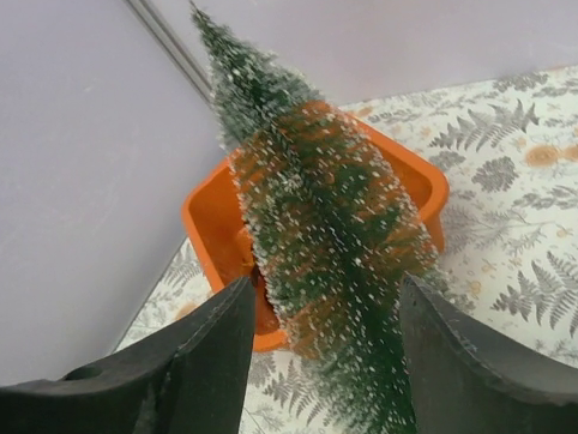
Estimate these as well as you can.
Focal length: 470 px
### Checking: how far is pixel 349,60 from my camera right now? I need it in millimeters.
816 millimeters

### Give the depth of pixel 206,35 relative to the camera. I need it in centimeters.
27.0 centimeters

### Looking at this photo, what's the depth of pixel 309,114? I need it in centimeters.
26.1 centimeters

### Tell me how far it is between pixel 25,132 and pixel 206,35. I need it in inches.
24.5 inches

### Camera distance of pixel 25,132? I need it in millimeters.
772 millimeters

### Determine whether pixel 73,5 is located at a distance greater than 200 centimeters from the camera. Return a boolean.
false

